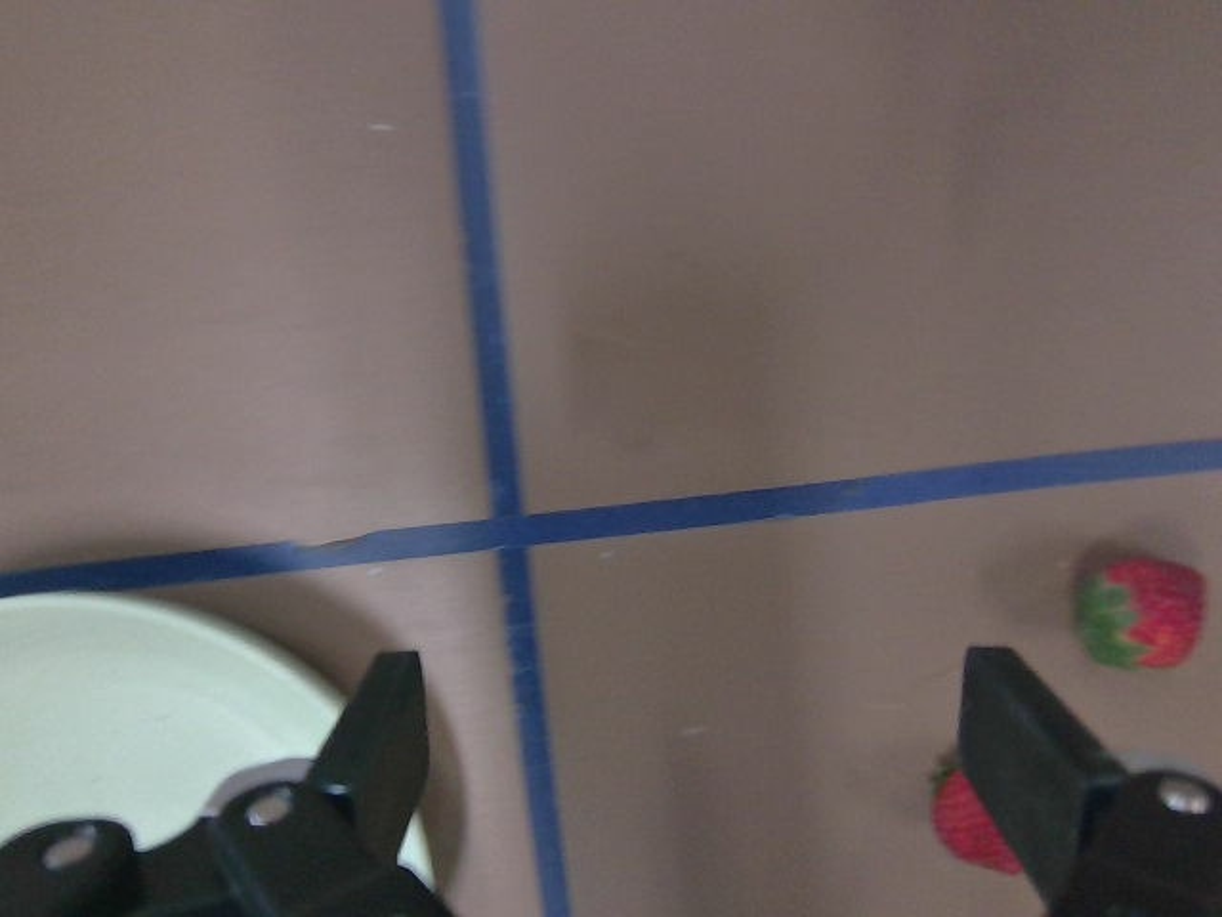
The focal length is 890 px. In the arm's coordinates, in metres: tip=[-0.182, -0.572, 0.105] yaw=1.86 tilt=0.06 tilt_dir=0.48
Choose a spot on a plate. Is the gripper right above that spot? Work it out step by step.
Plate: pixel (138, 702)
Spot straight below the gripper: (668, 495)
Error right in the image ≈ -0.160 m
Error up in the image ≈ -0.059 m
Image right, in the arm's axes = (cos(yaw), sin(yaw)) = (cos(1.86), sin(1.86)) = (-0.285, 0.958)
Image up, in the arm's axes = (-sin(yaw), cos(yaw)) = (-0.958, -0.285)
Move = error right × image right + error up × image up = -0.160 × (-0.285, 0.958) + (-0.059) × (-0.958, -0.285) = (0.102, -0.136) m
New position = tip + move = (-0.182, -0.572) + (0.102, -0.136) = (-0.080, -0.708) m
Distance to move = √(0.102² + (-0.136)²) = 0.170 m
Lined up (within 0.02 m)? 0.170 ≥ 0.02, so no
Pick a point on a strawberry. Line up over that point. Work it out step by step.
Strawberry: pixel (1142, 602)
Spot straight below the gripper: (668, 495)
Error right in the image ≈ 0.129 m
Error up in the image ≈ -0.027 m
Image right, in the arm's axes = (cos(yaw), sin(yaw)) = (cos(1.86), sin(1.86)) = (-0.285, 0.958)
Image up, in the arm's axes = (-sin(yaw), cos(yaw)) = (-0.958, -0.285)
Move = error right × image right + error up × image up = 0.129 × (-0.285, 0.958) + (-0.027) × (-0.958, -0.285) = (-0.011, 0.131) m
New position = tip + move = (-0.182, -0.572) + (-0.011, 0.131) = (-0.193, -0.441) m
Distance to move = √((-0.011)² + 0.131²) = 0.131 m
Already lined up (within 0.02 m)? 0.131 ≥ 0.02, so no
